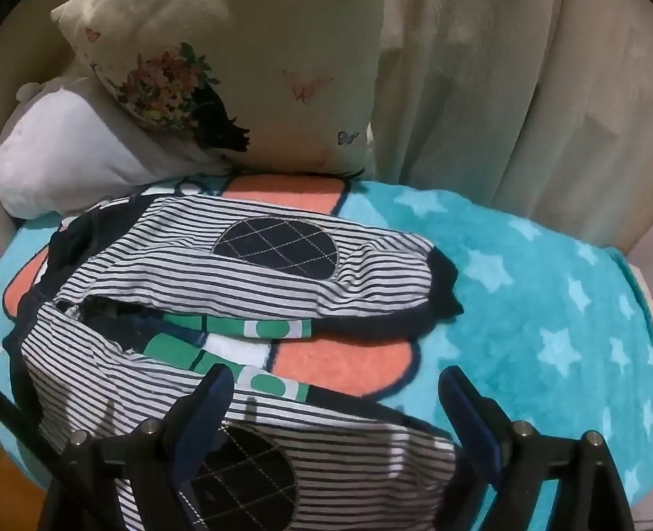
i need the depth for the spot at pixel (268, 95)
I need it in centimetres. 20.7
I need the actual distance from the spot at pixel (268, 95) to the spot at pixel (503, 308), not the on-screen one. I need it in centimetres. 27.9
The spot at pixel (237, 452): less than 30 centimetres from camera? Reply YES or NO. YES
